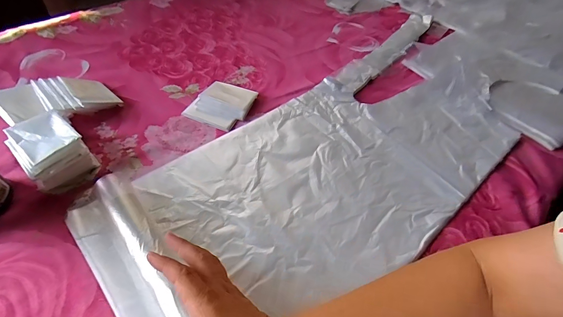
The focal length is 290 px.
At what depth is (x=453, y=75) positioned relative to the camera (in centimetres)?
56.9

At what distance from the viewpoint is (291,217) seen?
14.97 inches

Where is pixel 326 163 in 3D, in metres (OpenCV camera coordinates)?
(0.068, 0.008, 0.440)

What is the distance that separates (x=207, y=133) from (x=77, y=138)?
17.0 cm

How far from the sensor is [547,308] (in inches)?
9.16

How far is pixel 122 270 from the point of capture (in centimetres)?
32.1

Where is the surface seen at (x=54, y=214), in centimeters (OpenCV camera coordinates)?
(-28.3, 7.0, 36.5)

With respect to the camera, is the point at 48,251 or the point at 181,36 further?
the point at 181,36

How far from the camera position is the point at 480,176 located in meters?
0.443

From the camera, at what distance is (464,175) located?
0.443 m

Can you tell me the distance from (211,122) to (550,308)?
17.52 inches

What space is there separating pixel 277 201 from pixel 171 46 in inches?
16.29

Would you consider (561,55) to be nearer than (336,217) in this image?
No

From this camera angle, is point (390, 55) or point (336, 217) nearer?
point (336, 217)

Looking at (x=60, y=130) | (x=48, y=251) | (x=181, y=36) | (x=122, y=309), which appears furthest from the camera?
(x=181, y=36)

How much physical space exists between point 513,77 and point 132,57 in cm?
76.1

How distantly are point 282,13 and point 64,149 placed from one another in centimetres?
54.8

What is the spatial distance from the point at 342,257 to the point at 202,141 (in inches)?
10.33

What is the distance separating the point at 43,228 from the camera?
35.3cm

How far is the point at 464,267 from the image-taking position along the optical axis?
25.5 cm

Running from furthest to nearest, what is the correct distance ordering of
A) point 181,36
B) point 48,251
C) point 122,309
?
point 181,36 → point 48,251 → point 122,309

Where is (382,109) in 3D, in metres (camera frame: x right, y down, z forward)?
(0.178, -0.087, 0.516)

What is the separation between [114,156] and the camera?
422mm
